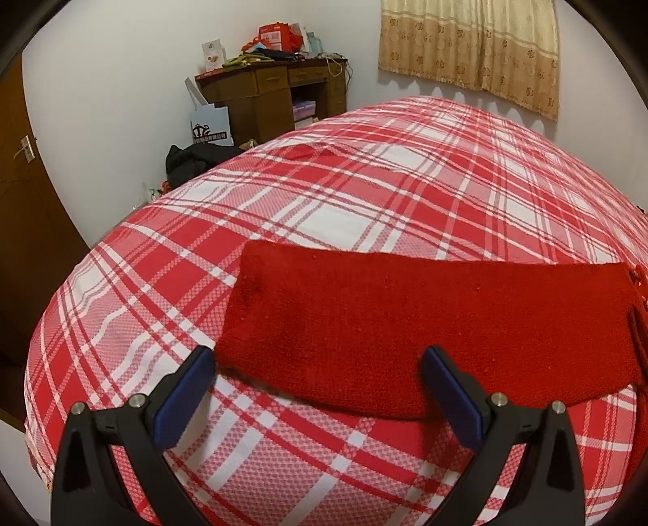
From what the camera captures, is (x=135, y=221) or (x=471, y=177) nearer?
(x=135, y=221)

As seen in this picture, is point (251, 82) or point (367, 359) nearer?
point (367, 359)

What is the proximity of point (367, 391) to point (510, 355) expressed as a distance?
0.090 m

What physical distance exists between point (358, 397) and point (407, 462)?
41 millimetres

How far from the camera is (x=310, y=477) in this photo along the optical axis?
0.081 metres

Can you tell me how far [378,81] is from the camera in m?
1.562

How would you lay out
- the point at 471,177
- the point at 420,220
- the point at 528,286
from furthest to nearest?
the point at 471,177 > the point at 420,220 > the point at 528,286

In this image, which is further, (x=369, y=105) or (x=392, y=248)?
(x=369, y=105)

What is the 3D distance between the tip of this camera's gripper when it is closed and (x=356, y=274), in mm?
47

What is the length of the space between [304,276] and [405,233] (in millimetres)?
92

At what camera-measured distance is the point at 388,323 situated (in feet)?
0.412

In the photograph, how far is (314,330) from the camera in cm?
12.0

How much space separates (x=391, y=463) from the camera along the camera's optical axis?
83 millimetres

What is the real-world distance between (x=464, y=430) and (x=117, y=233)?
0.338 m

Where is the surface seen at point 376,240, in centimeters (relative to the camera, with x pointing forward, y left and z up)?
(17.7, -4.3, 2.6)

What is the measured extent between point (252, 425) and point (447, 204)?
0.240 metres

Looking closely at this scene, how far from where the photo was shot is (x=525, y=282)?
0.140 meters

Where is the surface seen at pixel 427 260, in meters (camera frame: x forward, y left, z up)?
(0.159, -0.076, 0.010)

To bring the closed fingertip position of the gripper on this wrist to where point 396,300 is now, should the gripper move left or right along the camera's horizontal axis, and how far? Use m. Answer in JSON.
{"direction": "right", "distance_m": 0.046}

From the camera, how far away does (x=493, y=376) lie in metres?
0.101

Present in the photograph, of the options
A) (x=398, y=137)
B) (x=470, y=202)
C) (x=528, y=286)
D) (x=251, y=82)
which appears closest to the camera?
(x=528, y=286)

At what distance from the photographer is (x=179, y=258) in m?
0.170

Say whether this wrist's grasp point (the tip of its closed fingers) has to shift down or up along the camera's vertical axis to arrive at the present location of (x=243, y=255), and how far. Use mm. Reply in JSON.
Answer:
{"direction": "up", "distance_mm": 47}

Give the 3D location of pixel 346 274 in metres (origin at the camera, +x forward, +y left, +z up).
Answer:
(0.148, -0.018, 0.001)

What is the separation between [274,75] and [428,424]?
165.1 cm

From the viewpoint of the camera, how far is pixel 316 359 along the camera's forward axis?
0.111m

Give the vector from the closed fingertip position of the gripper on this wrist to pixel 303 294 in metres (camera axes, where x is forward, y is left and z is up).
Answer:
(0.002, 0.007, 0.025)
